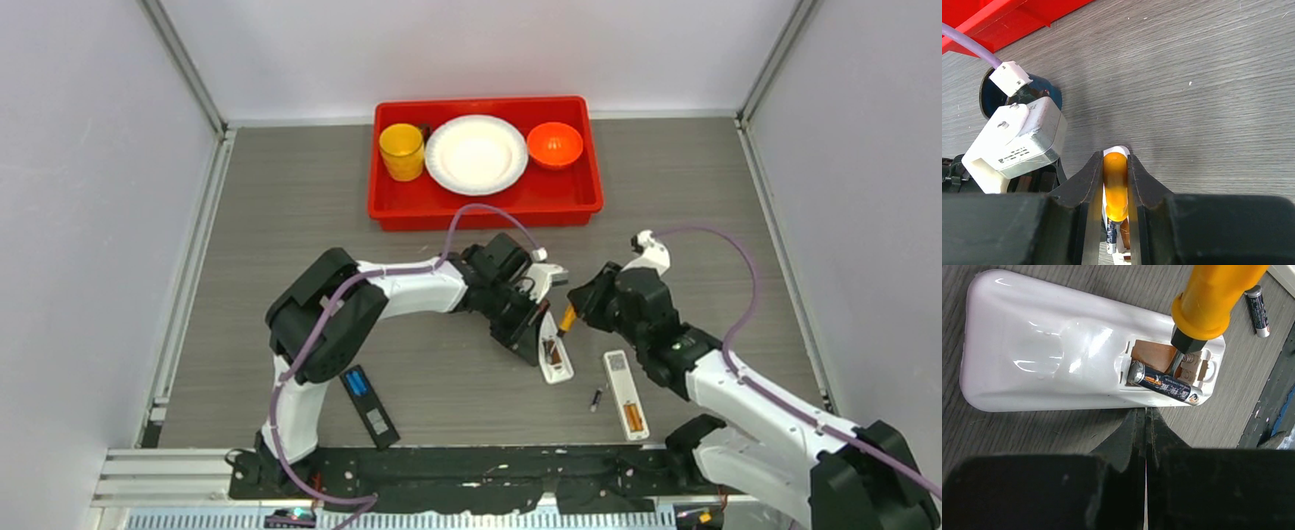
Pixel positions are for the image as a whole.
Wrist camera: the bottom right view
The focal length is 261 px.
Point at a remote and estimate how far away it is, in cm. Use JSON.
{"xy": [1044, 342], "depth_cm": 9.4}
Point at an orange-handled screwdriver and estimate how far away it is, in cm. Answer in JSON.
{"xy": [1229, 276], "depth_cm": 5.9}
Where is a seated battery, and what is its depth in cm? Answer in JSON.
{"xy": [1166, 385], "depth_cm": 12.3}
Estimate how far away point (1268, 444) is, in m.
0.275
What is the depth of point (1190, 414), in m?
0.187
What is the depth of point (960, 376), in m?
0.086
